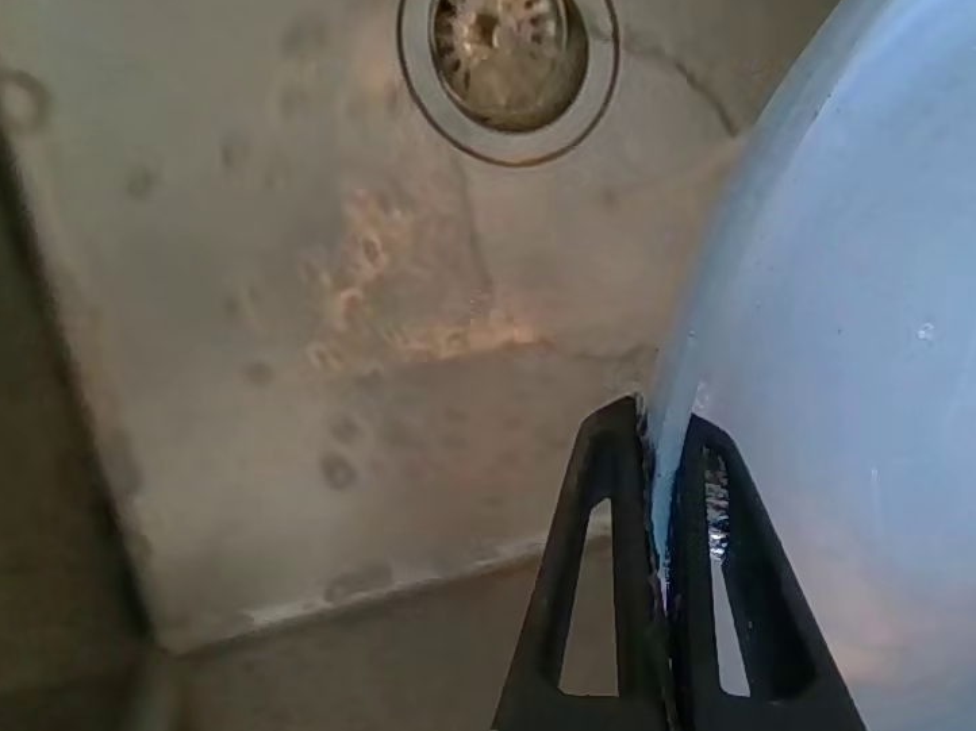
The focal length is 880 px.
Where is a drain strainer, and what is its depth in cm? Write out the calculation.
Location: (506, 31)
Endpoints: (403, 68), (615, 68)
Size in the image = 615 − 403 = 212 px
Physical size ≈ 11.6 cm
Distance = focal length × physical size / size in the image = 880 × 11.6 / 212 = 48.2 cm
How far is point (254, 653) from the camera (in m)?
0.436
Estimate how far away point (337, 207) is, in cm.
45.3
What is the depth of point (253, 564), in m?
0.457
